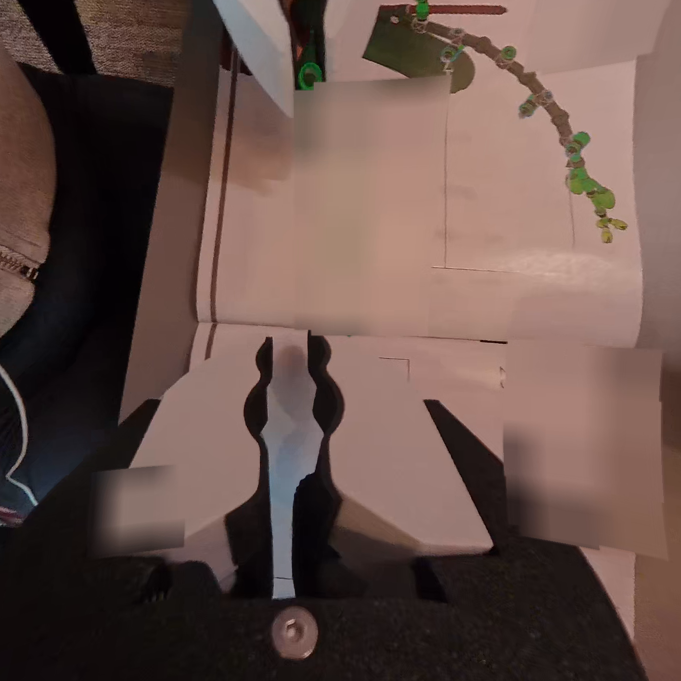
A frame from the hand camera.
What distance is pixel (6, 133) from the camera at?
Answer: Roughly 18.0cm.
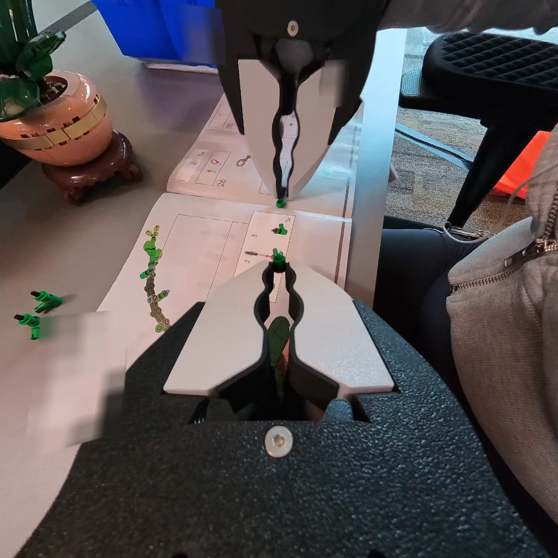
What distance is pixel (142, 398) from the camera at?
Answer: Roughly 6.2cm.
